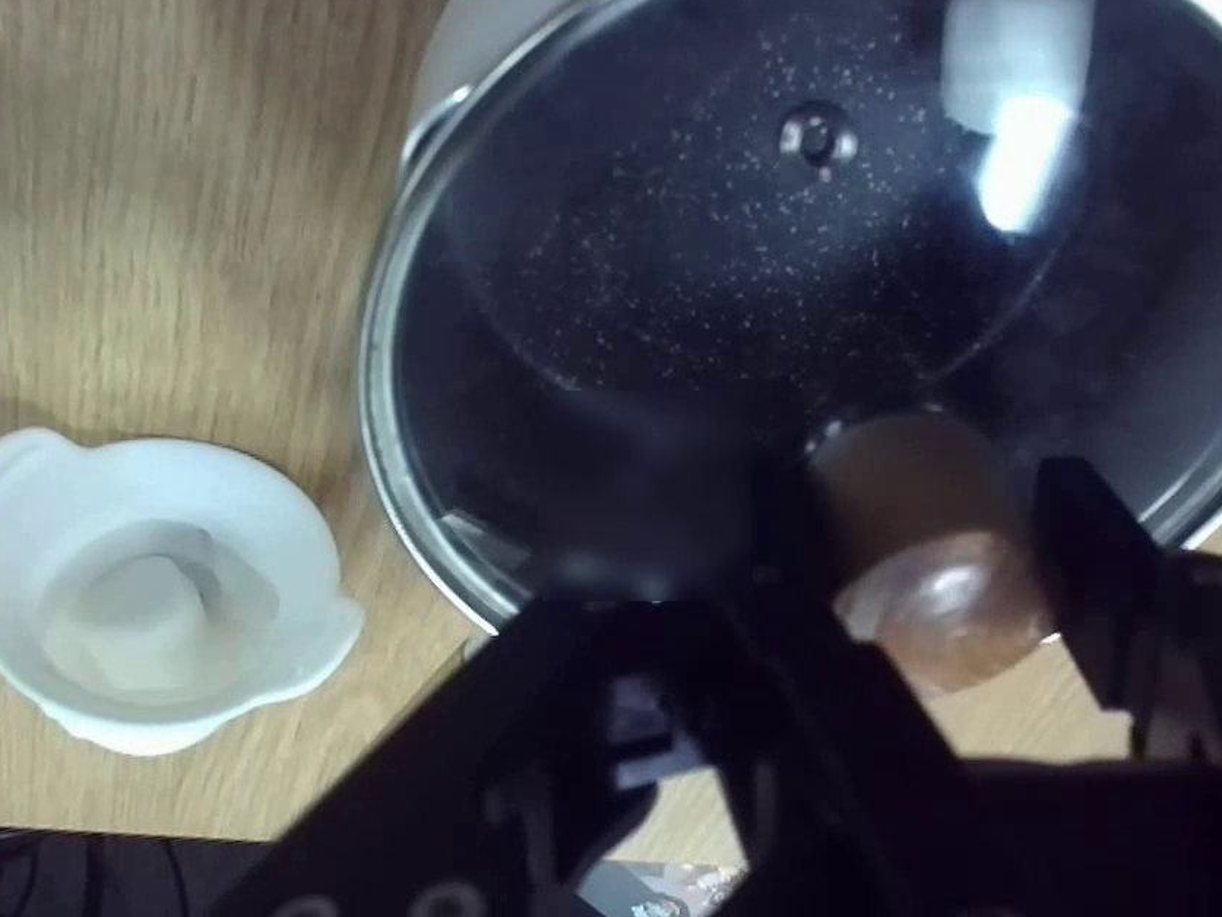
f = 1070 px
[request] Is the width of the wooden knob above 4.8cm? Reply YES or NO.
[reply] NO
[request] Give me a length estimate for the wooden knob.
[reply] 4.2cm
